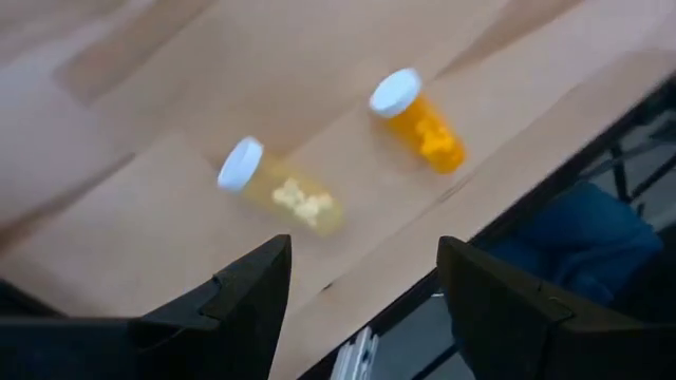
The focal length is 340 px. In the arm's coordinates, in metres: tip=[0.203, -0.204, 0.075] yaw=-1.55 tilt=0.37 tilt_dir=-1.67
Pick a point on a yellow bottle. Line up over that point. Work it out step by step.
Yellow bottle: pixel (281, 195)
Where the gripper would land: (297, 167)
Gap right in the picture ≈ -0.009 m
Gap up in the picture ≈ -0.016 m
Picture right, in the arm's axes = (cos(yaw), sin(yaw)) = (cos(-1.55), sin(-1.55)) = (0.021, -1.000)
Picture up, in the arm's axes = (-sin(yaw), cos(yaw)) = (1.000, 0.021)
Move = gap right * picture right + gap up * picture up = -0.009 * (0.021, -1.000) + (-0.016) * (1.000, 0.021) = (-0.016, 0.009) m
Target = tip + move = (0.203, -0.204) + (-0.016, 0.009) = (0.187, -0.195) m
Distance to move = sqrt((-0.016)^2 + 0.009^2) = 0.018 m
Lined up before moving (within 0.02 m)? 0.018 < 0.02, so yes
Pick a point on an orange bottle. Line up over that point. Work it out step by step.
Orange bottle: pixel (419, 120)
Where the gripper would land: (297, 167)
Gap right in the picture ≈ 0.067 m
Gap up in the picture ≈ 0.024 m
Picture right, in the arm's axes = (cos(yaw), sin(yaw)) = (cos(-1.55), sin(-1.55)) = (0.021, -1.000)
Picture up, in the arm's axes = (-sin(yaw), cos(yaw)) = (1.000, 0.021)
Move = gap right * picture right + gap up * picture up = 0.067 * (0.021, -1.000) + 0.024 * (1.000, 0.021) = (0.025, -0.066) m
Target = tip + move = (0.203, -0.204) + (0.025, -0.066) = (0.228, -0.270) m
Distance to move = sqrt(0.025^2 + (-0.066)^2) = 0.071 m
Lined up before moving (within 0.02 m)? 0.071 >= 0.02, so no
